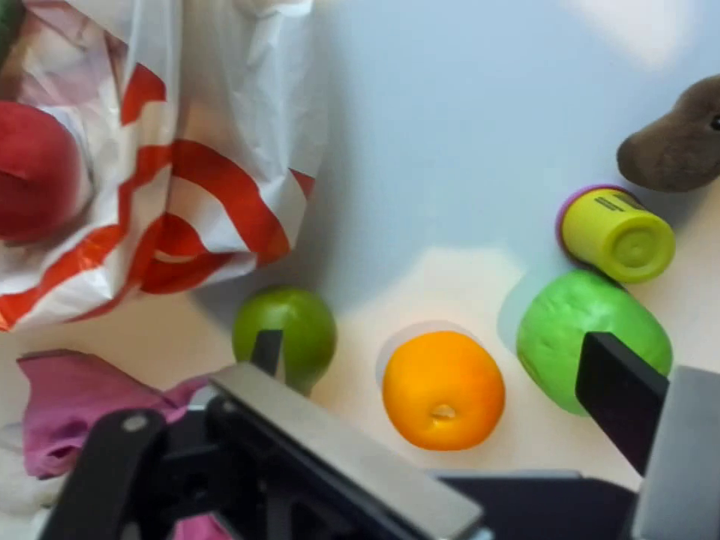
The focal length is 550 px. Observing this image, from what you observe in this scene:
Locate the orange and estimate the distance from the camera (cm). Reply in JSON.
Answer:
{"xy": [445, 390], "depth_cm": 32.9}

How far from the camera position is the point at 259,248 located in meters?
0.296

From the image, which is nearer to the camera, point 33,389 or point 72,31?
point 72,31

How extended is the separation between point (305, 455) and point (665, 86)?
1.063ft

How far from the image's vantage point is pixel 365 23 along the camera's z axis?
0.316m

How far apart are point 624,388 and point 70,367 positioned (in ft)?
1.212

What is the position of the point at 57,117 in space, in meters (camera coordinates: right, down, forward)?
(-0.189, -0.095, 0.334)

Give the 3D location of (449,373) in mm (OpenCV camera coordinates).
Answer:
(53, 62, 331)

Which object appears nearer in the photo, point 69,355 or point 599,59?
point 599,59

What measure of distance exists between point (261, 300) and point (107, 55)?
169mm

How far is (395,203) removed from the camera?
348 mm

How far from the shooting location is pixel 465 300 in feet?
1.202

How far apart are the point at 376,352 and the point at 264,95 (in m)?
0.187

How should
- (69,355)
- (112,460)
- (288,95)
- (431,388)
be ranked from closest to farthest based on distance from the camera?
(112,460) → (288,95) → (431,388) → (69,355)

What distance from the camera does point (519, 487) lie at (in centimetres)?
9.2

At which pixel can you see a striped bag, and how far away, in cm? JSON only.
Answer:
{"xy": [208, 195], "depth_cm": 30.5}

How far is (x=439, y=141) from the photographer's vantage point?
13.21 inches

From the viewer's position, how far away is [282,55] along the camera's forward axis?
0.920 feet

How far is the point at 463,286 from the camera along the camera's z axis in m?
0.364

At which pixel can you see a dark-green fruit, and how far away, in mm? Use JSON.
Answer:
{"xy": [298, 331], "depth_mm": 321}
